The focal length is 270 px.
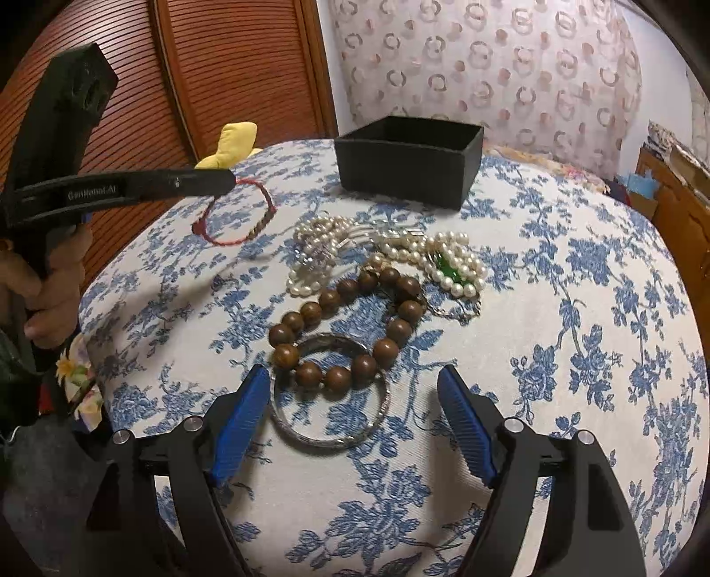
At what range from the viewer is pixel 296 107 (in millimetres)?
1022

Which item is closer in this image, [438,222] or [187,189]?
[187,189]

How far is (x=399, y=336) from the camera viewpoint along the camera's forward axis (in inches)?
5.56

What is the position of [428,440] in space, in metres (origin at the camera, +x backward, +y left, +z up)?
(-0.110, -0.034, -0.065)

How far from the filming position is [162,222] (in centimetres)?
32.1

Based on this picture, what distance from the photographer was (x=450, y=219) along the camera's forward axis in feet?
0.715

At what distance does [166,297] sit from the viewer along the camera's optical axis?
8.01 inches

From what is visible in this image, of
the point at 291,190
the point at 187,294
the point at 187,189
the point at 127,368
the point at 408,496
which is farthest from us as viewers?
the point at 291,190

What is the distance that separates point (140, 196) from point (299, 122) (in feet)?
4.159

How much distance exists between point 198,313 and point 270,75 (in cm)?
116.9

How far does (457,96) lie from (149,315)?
2160 mm

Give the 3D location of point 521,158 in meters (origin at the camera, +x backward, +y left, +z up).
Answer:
(-0.973, -0.780, 0.659)

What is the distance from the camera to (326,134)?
4.219 ft

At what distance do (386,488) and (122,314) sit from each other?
0.271m

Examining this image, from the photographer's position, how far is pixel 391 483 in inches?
3.92

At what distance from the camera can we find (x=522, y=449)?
0.060 m

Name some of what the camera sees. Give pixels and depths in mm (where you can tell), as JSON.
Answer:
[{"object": "open black square cardboard box", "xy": [410, 161], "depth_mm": 214}, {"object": "blue-and-white floral tablecloth", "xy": [577, 310], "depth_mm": 139}, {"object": "thin silver metal bangle", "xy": [330, 392]}, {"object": "red twisted cord bracelet", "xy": [237, 213]}, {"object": "yellow plush toy", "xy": [234, 140], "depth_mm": 575}, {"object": "green stone", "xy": [447, 267], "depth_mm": 172}]

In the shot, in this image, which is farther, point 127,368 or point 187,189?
point 127,368
